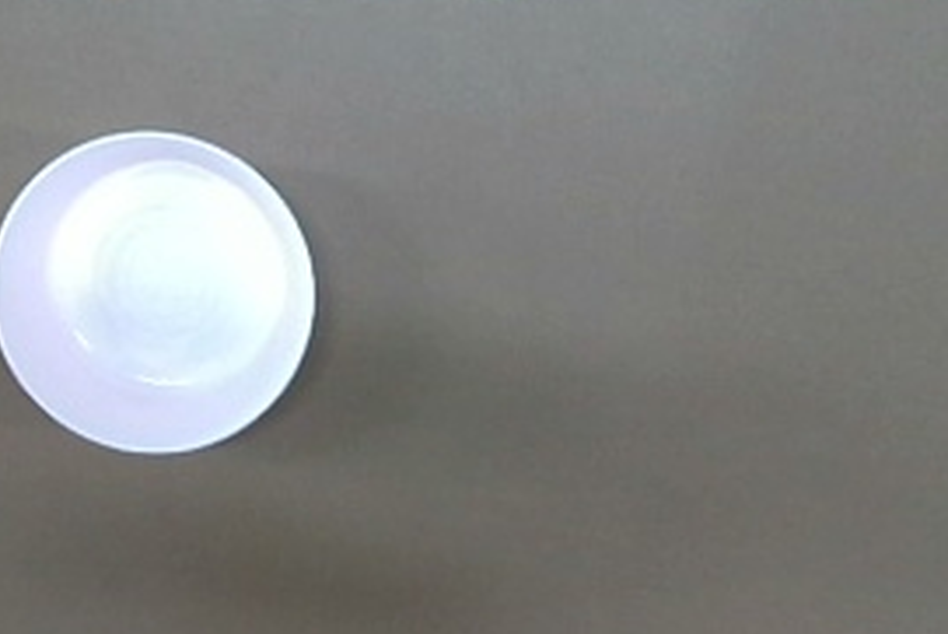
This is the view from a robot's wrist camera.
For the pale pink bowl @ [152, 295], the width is 12.7 cm.
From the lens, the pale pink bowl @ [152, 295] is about 54.0 cm away.
